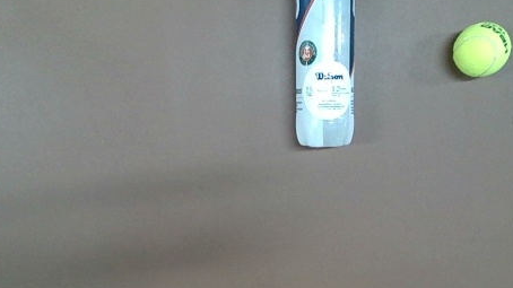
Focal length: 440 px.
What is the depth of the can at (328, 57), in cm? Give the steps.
Actual span ≈ 7.1 cm
Edges: (295, 57), (353, 57)
Span in the image = 353 − 295 = 58 px
Depth = focal length × actual span / span in the image = 440 × 7.1 / 58 = 53.9 cm
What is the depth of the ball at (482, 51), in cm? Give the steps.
Actual span ≈ 6.5 cm
Edges: (470, 26), (493, 72)
Span in the image = √((493 − 470)² + (72 − 26)²) = 51 px
Depth = focal length × actual span / span in the image = 440 × 6.5 / 51 = 56.1 cm
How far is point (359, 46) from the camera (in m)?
0.590
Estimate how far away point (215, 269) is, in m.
0.661
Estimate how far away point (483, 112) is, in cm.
60.1
